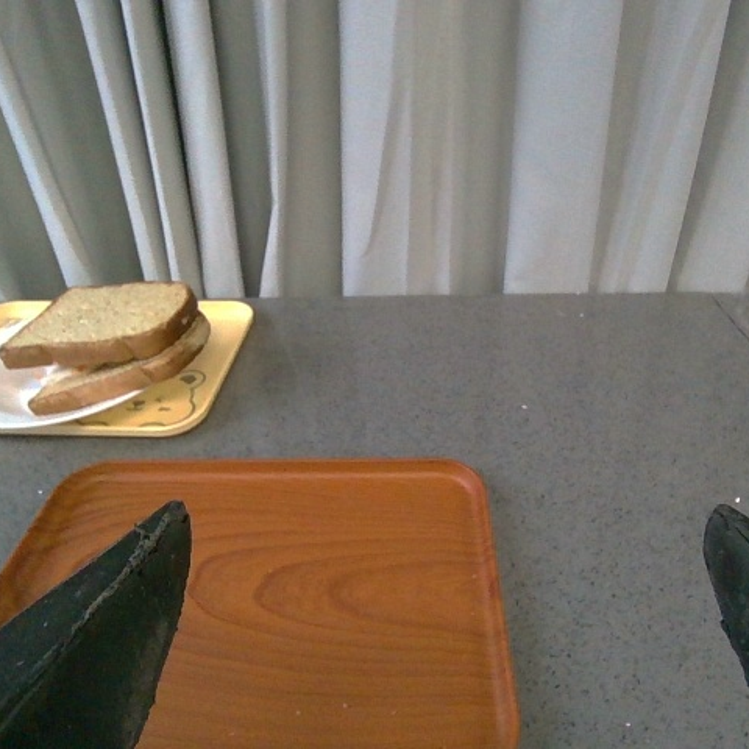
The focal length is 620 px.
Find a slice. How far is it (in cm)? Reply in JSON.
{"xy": [120, 323], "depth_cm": 50.4}
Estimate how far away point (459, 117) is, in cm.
60.4
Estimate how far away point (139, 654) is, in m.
0.083
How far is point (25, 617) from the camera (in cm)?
7.1
